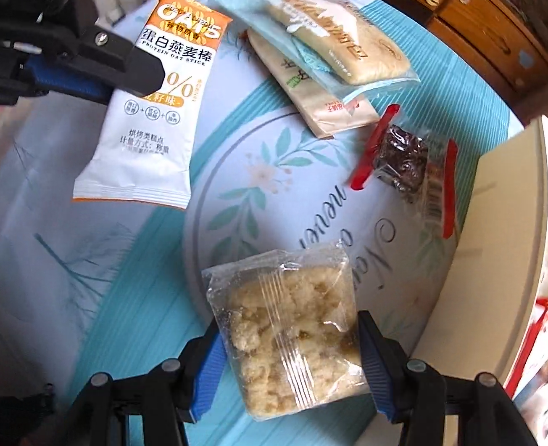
So which is further, the red-edged dark candy near (409, 160) or point (447, 88)? Answer in JSON. -> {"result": "point (447, 88)"}
Looking at this photo, is point (440, 266) farther from the camera than point (469, 335)? Answer in JSON. -> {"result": true}
Work out whether point (213, 359) or the pale-blue bread pack near (334, 39) is the more distant one. Answer in JSON. -> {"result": "pale-blue bread pack near (334, 39)"}
